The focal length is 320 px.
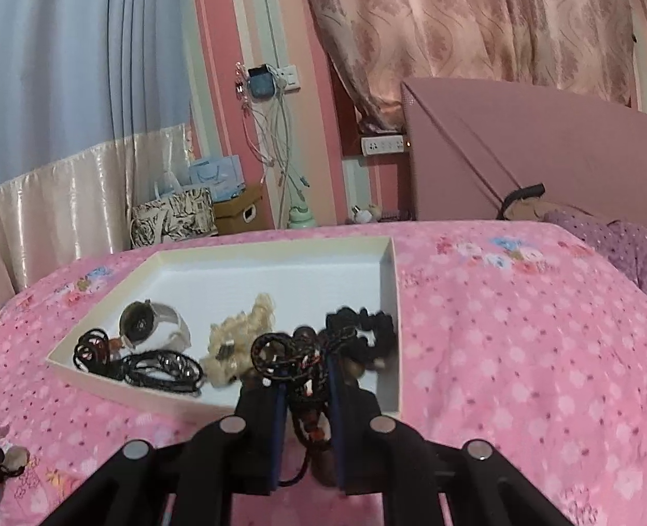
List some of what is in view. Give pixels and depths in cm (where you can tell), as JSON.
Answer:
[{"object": "pink flower-print bedspread", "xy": [537, 355], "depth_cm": 20.3}, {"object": "tangled black-and-red beaded cord bracelet", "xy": [289, 355]}, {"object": "shallow white cardboard tray", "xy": [395, 334], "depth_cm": 22.9}, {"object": "cream knitted scrunchie", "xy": [242, 334], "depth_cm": 24.3}, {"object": "pale strap", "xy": [173, 341], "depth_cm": 25.5}]

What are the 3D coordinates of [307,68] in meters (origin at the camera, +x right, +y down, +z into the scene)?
(-0.046, -0.668, 0.955)

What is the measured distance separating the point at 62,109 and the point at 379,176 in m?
1.005

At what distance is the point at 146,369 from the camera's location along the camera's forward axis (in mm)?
223

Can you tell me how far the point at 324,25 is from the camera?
2.701 feet

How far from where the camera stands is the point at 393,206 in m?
1.151

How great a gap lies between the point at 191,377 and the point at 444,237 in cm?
33.7

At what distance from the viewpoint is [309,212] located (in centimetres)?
115.6

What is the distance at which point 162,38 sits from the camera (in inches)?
32.60

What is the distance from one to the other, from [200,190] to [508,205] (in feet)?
3.111

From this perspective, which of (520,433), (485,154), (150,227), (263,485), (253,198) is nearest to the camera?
(263,485)

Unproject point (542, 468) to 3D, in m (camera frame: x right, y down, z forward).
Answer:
(0.132, 0.117, 0.126)

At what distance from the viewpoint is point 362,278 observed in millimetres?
350

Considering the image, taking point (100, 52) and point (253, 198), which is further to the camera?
point (253, 198)

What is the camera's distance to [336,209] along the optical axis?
1177 millimetres

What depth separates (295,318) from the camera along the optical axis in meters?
0.299

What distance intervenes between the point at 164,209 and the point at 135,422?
703 millimetres
